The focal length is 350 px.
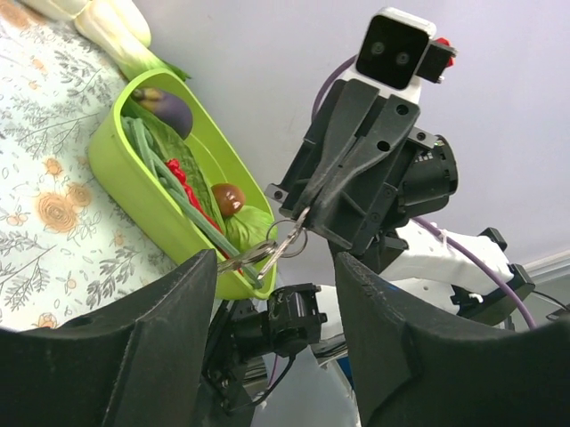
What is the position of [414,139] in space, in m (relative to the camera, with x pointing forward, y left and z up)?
(0.231, -0.091, 0.051)

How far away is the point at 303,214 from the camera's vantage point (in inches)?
6.08

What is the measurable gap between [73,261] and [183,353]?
1.004 feet

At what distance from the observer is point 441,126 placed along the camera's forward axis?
66.2 centimetres

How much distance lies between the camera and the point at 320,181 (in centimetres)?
16.5

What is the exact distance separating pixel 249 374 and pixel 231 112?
0.488 meters

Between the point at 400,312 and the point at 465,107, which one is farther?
the point at 465,107

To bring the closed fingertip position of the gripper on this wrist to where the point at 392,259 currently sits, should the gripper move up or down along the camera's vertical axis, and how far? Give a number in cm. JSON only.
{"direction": "down", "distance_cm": 2.6}

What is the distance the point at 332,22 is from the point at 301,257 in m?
0.485

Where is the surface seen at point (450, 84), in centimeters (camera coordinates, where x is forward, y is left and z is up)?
(63.4, -31.5, 24.1)

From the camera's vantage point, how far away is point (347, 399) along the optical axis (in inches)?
35.22

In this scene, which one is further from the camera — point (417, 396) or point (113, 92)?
point (113, 92)

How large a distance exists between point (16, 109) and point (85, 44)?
0.215 m

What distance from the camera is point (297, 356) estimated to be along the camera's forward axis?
737 mm

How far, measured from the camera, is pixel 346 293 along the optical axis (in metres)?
0.124

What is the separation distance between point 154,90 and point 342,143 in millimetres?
386

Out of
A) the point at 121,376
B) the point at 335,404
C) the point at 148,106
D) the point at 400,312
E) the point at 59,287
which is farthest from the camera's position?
the point at 335,404

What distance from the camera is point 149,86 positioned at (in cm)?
50.0

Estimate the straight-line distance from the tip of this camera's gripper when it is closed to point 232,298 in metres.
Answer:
0.400

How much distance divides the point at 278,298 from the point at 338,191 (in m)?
0.360

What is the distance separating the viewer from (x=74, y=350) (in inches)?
1.86

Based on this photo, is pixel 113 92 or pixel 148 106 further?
pixel 113 92

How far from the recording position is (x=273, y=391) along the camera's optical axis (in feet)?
1.945

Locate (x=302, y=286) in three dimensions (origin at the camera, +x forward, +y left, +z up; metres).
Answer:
(0.503, -0.035, -0.101)

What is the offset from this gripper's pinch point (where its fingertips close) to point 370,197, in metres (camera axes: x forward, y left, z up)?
(0.072, -0.060, 0.030)

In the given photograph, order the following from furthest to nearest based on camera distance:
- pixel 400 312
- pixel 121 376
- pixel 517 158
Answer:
1. pixel 517 158
2. pixel 400 312
3. pixel 121 376

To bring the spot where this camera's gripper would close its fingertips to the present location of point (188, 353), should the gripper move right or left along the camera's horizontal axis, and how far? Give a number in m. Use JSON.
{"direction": "left", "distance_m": 0.026}
